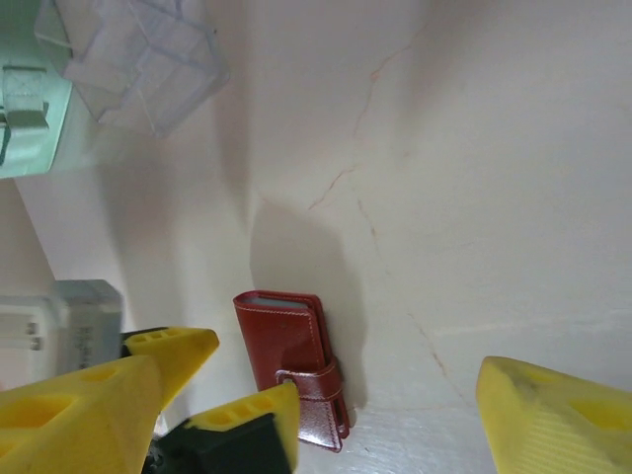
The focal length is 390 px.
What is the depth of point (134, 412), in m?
0.082
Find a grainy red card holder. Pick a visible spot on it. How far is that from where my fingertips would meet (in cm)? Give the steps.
Where the fingertips would meet: at (319, 375), depth ~ 9.4 cm
Grainy red card holder: at (283, 330), depth ~ 24.9 cm
Forward = object depth - fingertip depth = 24.9 - 9.4 = 15.5 cm
Right of the fingertips ~ -2.1 cm
Down from the fingertips ~ 2.6 cm
Total distance = sqrt(forward**2 + right**2 + down**2) = sqrt(15.5**2 + (-2.1)**2 + 2.6**2) = 15.9 cm
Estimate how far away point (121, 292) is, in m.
0.475
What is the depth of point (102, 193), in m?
0.427
